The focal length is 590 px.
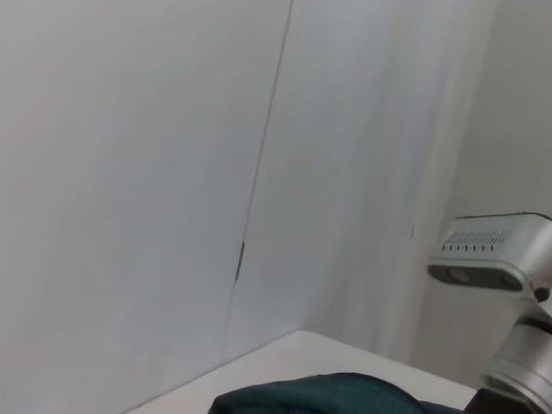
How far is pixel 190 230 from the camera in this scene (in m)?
0.54

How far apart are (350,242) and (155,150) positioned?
0.53 meters

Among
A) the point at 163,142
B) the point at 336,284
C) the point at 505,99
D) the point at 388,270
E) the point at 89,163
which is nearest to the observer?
the point at 89,163

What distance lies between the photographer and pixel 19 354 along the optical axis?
0.40 meters

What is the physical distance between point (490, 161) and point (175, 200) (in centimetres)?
121.8

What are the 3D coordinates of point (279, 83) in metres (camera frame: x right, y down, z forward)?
(0.004, -0.128, 0.618)

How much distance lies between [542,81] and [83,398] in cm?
137.7

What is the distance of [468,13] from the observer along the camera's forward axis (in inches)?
49.18

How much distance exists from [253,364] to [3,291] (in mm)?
371

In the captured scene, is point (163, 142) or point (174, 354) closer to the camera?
point (163, 142)

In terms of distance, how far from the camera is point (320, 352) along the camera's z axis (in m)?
0.78

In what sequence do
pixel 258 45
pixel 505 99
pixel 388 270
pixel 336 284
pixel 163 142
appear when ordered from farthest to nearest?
pixel 505 99, pixel 388 270, pixel 336 284, pixel 258 45, pixel 163 142

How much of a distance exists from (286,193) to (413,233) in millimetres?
692

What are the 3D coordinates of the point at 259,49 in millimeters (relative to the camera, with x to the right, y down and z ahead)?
(-15, -150, 569)

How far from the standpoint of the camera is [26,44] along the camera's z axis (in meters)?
0.35

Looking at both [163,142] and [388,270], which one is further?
[388,270]

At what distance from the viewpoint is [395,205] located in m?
1.13

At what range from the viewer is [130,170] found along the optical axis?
450 millimetres

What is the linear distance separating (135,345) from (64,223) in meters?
0.15

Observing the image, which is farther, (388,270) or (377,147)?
(388,270)

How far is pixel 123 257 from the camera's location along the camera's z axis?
1.538ft

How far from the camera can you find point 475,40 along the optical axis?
1.37 m

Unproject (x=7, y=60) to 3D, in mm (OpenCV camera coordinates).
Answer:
(-150, -82, 337)
